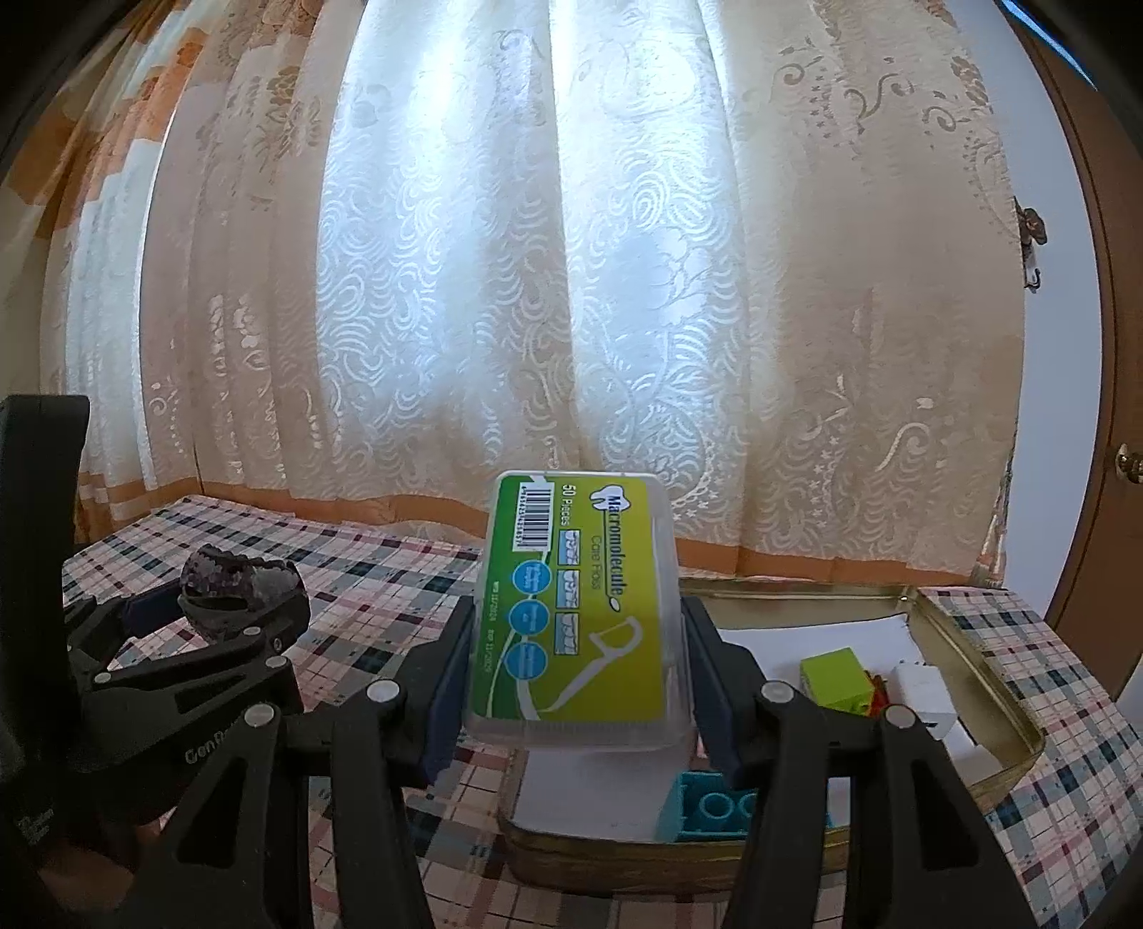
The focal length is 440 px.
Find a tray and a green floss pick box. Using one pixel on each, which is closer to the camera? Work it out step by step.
Tray: pixel (545, 859), depth ≈ 11.7 cm
Green floss pick box: pixel (577, 640), depth ≈ 9.6 cm
Depths: 9.6 < 11.7
Answer: green floss pick box
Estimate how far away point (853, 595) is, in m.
0.287
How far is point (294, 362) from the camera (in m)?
0.386
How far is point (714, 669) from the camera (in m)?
0.082
